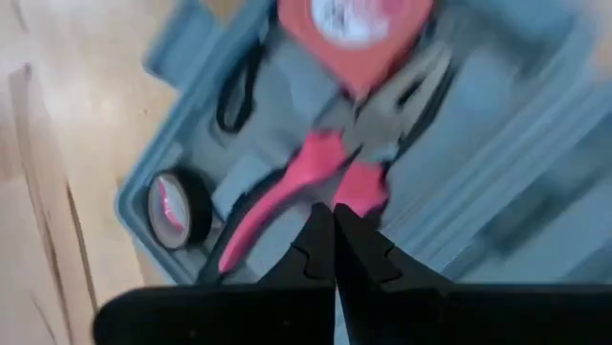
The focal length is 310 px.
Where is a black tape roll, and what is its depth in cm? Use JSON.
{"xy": [189, 196], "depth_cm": 15.9}
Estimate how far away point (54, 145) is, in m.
0.217
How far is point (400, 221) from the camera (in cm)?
13.0
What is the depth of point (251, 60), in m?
0.153
